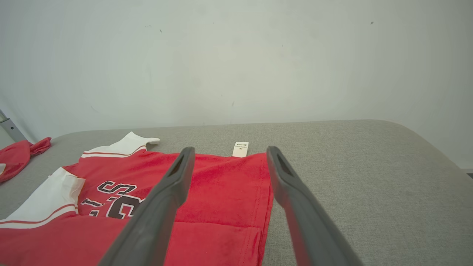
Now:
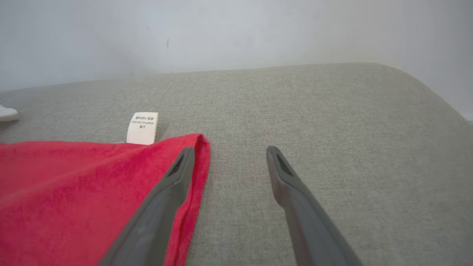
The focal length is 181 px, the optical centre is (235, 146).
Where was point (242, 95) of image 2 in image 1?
[289, 137]
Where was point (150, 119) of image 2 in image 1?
[244, 145]
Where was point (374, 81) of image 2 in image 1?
[374, 131]
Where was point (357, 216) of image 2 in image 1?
[356, 193]
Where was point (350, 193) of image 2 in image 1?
[353, 183]
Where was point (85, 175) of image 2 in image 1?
[215, 169]
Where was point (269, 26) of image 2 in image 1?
[304, 95]
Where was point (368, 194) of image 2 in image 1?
[362, 185]
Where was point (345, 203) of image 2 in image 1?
[349, 187]
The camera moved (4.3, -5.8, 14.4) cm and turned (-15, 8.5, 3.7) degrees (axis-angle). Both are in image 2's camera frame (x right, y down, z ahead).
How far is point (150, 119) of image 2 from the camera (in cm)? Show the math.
Same point in image 1: (244, 145)
Lens distortion: small
Without the rotation = (244, 145) rotated by (15, -8.5, -3.7) degrees = (215, 97)
Shift in x = 215 − 150 = 65 px
Pixels from centre = 215 − 235 = -20 px
Depth = (focal length × move right − pixels from centre × move ahead) / shift = (181 × 4.3 − (-20) × 14.4) / 65 = (778.3 − (-288)) / 65 = 1066.3 / 65 = 16.4 cm
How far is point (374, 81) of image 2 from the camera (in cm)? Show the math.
Same point in image 1: (374, 131)
Lens distortion: small
Without the rotation = (374, 131) rotated by (15, -8.5, -3.7) degrees = (340, 77)
Shift in x = 340 − 374 = -34 px
Pixels from centre = 340 − 235 = 105 px
Depth = (focal length × move right − pixels from centre × move ahead) / shift = (181 × 4.3 − 105 × 14.4) / (-34) = (778.3 − 1512) / (-34) = -733.7 / (-34) = 21.6 cm
